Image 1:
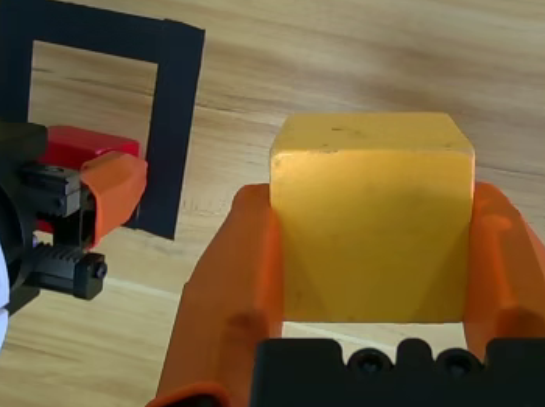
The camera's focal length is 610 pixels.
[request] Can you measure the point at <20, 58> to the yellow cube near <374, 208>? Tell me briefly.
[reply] Looks like 23.4 cm.
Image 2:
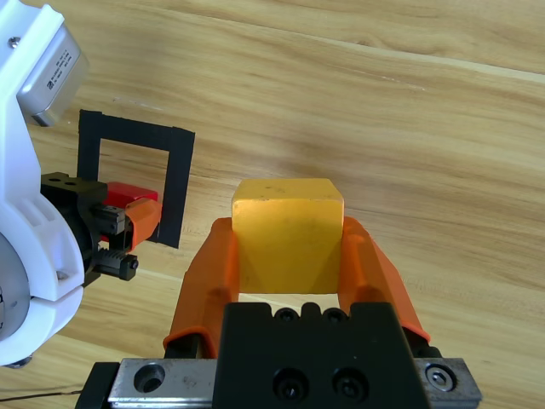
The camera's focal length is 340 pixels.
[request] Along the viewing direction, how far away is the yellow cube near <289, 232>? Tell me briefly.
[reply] It's roughly 12.5 cm from the lens.
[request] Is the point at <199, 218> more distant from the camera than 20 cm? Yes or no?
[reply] yes
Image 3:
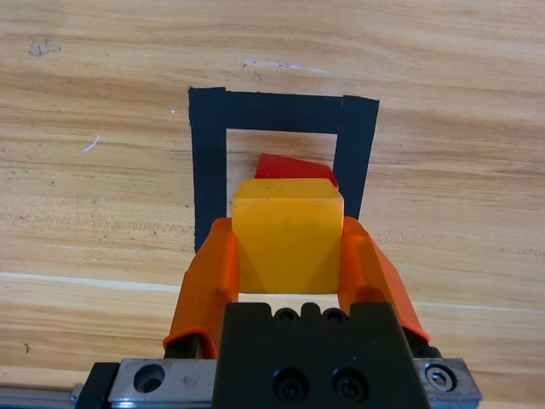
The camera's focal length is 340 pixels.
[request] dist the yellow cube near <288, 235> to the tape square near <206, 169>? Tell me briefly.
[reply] 9.3 cm
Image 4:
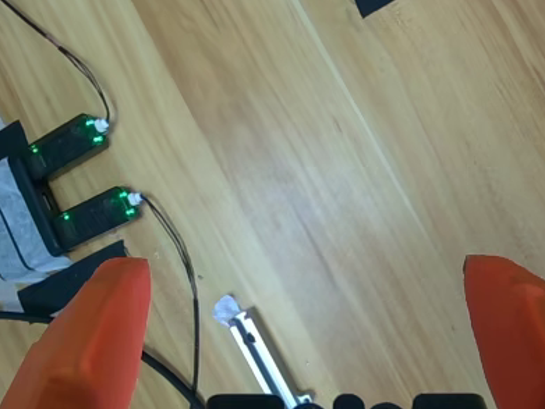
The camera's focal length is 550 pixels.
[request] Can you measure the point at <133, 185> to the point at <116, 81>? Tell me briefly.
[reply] Roughly 6.8 cm.
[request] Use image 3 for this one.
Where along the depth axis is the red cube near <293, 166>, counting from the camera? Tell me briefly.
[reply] The camera is 18.0 cm from the red cube near <293, 166>.
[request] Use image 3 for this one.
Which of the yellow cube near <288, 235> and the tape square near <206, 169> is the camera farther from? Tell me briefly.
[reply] I'd go with the tape square.
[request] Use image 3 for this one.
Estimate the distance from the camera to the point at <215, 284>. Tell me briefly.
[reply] Roughly 9.9 cm.
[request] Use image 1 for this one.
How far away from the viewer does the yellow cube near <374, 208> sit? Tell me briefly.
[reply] Depth: 12.6 cm.
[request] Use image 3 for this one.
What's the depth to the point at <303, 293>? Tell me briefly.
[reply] Roughly 12.6 cm.
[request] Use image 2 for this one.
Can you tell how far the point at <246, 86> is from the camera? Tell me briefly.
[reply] Somewhere near 26.0 cm.
